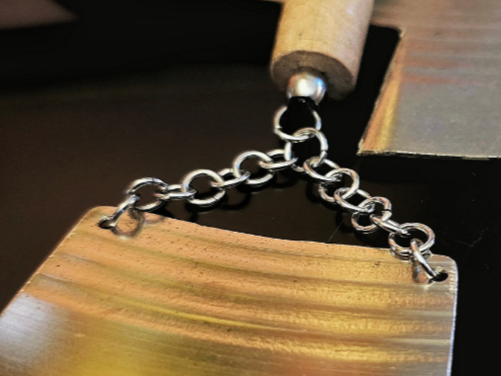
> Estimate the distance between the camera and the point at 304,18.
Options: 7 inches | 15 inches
7 inches
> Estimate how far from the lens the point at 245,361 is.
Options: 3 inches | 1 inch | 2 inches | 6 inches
6 inches
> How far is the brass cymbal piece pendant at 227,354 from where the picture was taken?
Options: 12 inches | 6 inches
6 inches
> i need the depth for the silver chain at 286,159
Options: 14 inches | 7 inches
7 inches
